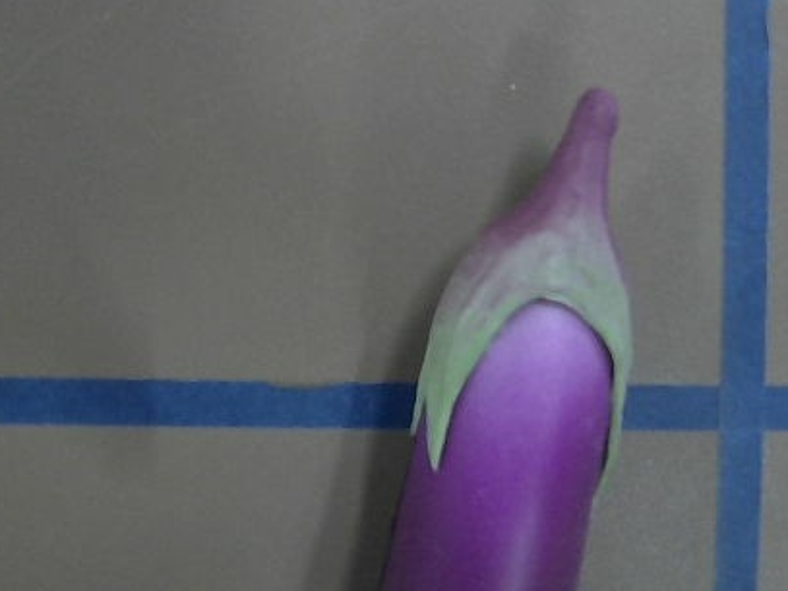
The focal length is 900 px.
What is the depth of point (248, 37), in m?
0.19
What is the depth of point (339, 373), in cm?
19.2
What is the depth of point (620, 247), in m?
0.19
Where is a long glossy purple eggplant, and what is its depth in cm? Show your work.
Location: (521, 392)
Edges: (427, 348), (623, 385)
Apparent span = sqrt((623 - 427)**2 + (385 - 348)**2) = 199 px
Real span ~ 3.6 cm
Distance = focal length * real span / apparent span = 900 * 3.6 / 199 = 16.3 cm
